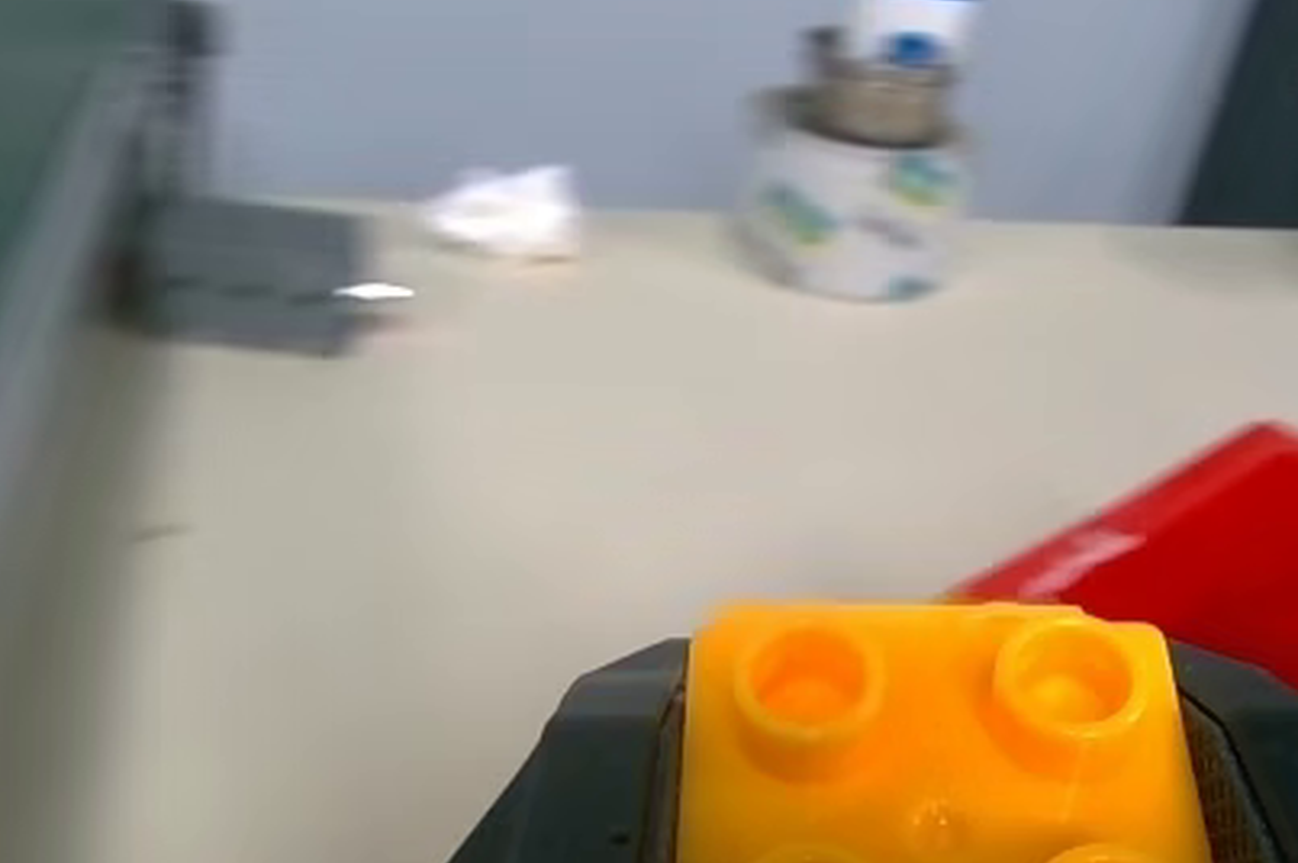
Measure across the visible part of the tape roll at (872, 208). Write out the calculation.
Real size ≈ 8.5 cm
Endpoints: (753, 178), (956, 229)
Apparent size = √((956 - 753)² + (229 - 178)²) = 209 px
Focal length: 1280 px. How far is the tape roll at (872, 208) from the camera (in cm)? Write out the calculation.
Depth = focal length × real size / apparent size = 1280 × 8.5 / 209 = 52.1 cm
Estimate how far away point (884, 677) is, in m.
0.08
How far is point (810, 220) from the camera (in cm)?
50.3
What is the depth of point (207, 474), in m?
0.35
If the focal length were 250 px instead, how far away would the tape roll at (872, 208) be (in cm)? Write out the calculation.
Depth = focal length × real size / apparent size = 250 × 8.5 / 209 = 10.2 cm
